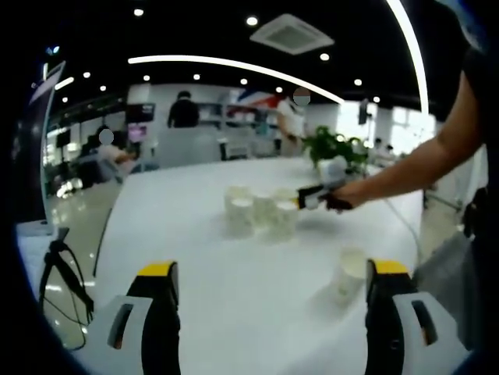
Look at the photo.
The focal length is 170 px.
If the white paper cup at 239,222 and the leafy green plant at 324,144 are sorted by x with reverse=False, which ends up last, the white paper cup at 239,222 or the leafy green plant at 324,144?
the leafy green plant

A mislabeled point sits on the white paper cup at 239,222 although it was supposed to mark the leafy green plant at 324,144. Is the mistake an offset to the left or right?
left

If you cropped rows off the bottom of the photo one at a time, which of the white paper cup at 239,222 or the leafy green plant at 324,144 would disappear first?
the white paper cup

